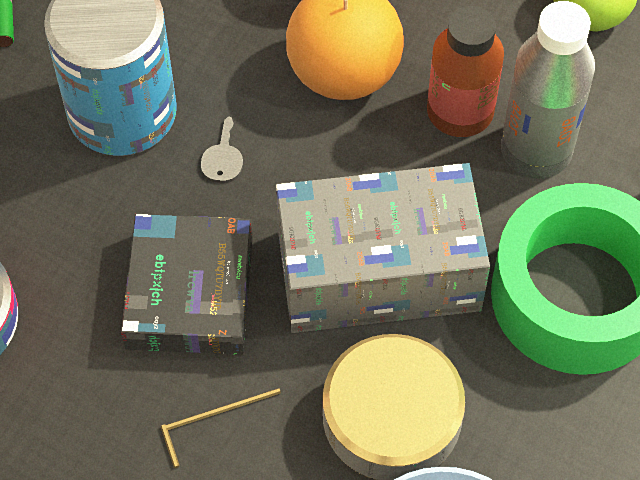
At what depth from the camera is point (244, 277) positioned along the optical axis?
1.008 meters

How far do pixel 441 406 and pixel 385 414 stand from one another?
3.4cm

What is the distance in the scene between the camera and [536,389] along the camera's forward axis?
1.001 meters

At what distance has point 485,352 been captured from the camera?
3.322ft

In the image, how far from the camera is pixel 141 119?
1.046m

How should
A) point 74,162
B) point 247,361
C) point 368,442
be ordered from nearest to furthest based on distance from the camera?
point 368,442, point 247,361, point 74,162

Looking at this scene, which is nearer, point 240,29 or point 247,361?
point 247,361

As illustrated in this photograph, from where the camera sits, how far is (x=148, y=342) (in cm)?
100.2

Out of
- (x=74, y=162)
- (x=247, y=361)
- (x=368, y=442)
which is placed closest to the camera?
(x=368, y=442)

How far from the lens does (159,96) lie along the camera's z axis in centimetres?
104.3

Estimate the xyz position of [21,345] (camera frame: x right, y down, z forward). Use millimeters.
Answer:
(-187, 66, 1015)

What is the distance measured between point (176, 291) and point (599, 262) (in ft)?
0.895

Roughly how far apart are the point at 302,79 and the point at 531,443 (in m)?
0.285

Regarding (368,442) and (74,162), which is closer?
(368,442)

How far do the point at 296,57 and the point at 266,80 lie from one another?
53mm

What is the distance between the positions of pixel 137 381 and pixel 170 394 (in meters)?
0.023

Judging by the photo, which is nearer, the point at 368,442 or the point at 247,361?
the point at 368,442

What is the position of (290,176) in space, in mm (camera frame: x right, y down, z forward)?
(-20, -42, 1074)

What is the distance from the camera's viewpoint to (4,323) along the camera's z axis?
3.251 feet

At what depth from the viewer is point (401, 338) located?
3.211 feet

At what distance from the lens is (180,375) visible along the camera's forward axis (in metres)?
1.005

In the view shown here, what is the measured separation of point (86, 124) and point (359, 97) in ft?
0.597

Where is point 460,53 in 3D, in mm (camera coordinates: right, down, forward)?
(89, -118, 1019)
